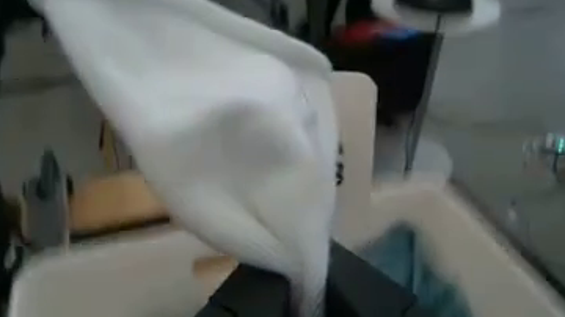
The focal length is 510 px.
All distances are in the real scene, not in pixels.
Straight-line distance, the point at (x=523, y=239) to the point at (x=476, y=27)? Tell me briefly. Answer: Approximately 2.3 feet.
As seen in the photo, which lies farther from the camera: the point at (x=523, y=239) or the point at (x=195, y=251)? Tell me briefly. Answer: That would be the point at (x=523, y=239).
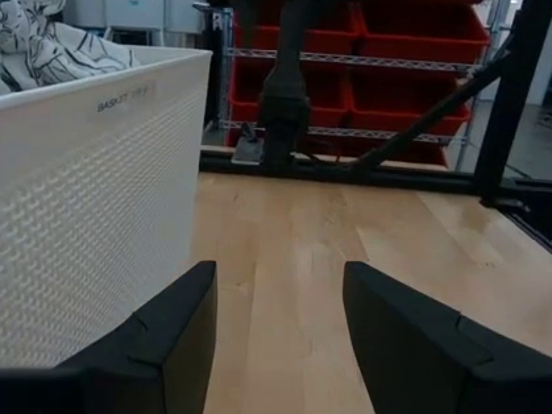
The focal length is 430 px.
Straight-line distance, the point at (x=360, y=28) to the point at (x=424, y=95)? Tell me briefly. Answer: Approximately 1.7 feet.
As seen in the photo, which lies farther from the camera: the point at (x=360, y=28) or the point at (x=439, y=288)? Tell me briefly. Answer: That would be the point at (x=360, y=28).
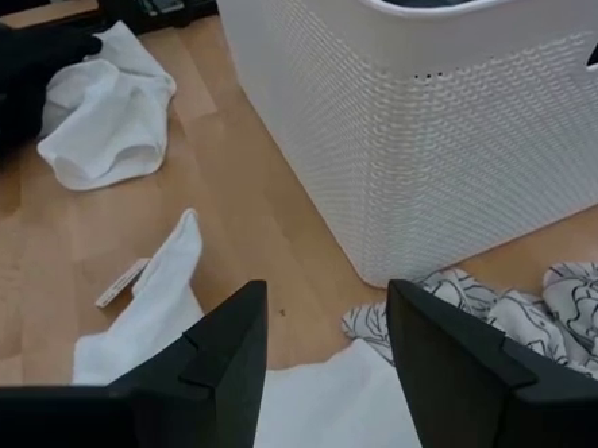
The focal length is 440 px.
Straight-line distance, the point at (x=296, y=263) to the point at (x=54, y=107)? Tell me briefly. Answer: Approximately 1.1 feet.
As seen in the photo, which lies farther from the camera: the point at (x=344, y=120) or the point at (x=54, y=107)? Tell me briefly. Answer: That would be the point at (x=54, y=107).
